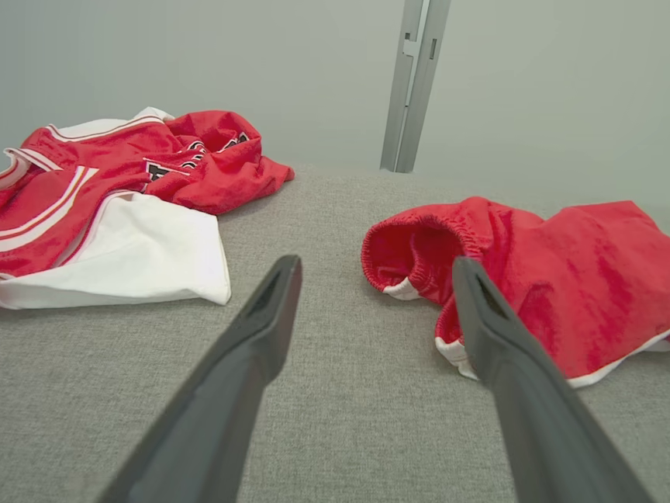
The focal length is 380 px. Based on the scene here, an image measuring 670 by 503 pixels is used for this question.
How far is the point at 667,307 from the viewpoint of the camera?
0.207m

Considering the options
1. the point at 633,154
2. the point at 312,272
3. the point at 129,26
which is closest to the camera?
the point at 312,272

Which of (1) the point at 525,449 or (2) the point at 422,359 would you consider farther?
(2) the point at 422,359

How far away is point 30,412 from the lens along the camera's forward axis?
19.1 centimetres

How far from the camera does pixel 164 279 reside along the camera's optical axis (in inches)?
9.89

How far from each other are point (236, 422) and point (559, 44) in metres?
0.863

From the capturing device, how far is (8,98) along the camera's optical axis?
2.432 feet

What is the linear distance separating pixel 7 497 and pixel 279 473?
0.116 metres

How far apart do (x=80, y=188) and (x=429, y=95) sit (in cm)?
63.3

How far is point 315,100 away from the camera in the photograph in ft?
2.431

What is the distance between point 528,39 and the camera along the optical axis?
26.29 inches

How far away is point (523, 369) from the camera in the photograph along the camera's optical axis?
2.65 inches

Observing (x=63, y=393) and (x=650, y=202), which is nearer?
(x=63, y=393)

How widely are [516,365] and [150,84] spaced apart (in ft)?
2.742

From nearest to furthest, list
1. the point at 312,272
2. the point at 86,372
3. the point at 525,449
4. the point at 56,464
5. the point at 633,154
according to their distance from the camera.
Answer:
the point at 525,449
the point at 56,464
the point at 86,372
the point at 312,272
the point at 633,154

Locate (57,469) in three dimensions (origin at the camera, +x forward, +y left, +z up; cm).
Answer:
(17.3, 12.4, -9.8)

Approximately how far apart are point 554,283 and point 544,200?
25.8 centimetres

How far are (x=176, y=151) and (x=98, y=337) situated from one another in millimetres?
251

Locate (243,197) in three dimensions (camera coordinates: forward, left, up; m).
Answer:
(0.333, 0.078, 0.047)

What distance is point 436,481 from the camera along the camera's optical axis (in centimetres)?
17.6

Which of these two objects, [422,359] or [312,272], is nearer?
[422,359]

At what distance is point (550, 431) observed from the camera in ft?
0.189

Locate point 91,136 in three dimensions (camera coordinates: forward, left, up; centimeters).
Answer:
(42.2, 26.3, 12.6)
